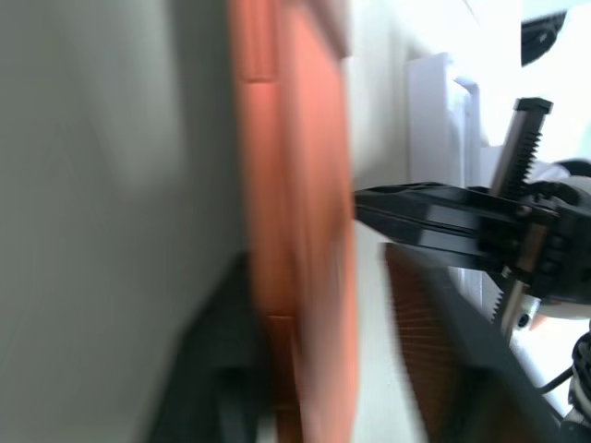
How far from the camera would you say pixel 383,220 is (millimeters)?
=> around 146 mm
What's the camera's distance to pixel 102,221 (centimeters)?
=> around 7.7 cm
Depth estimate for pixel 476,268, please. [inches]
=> around 6.1 in
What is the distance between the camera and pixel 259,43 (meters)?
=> around 0.067 m
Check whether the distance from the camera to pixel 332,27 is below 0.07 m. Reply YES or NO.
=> NO
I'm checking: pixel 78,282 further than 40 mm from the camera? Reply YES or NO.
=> YES
